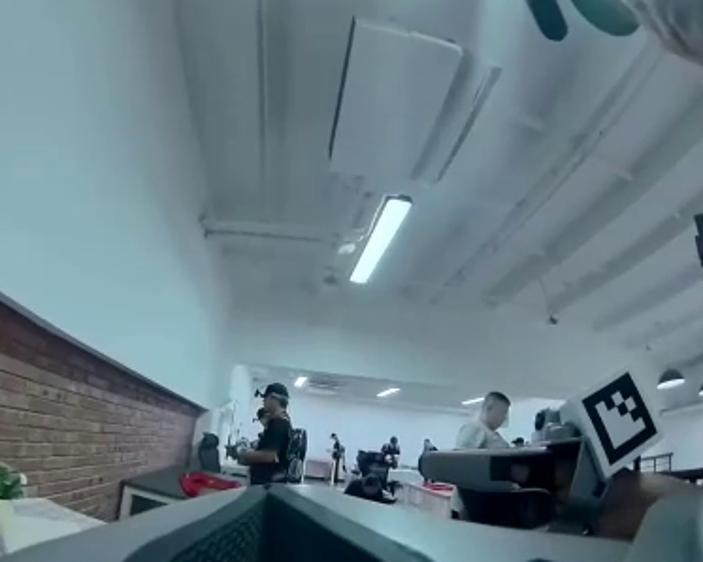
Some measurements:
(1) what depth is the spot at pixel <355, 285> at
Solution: 4.10 m
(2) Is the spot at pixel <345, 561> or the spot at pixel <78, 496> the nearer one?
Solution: The spot at pixel <345, 561>
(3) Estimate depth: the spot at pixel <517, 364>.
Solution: 4.39 m
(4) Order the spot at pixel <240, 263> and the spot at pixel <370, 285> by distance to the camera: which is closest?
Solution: The spot at pixel <240, 263>
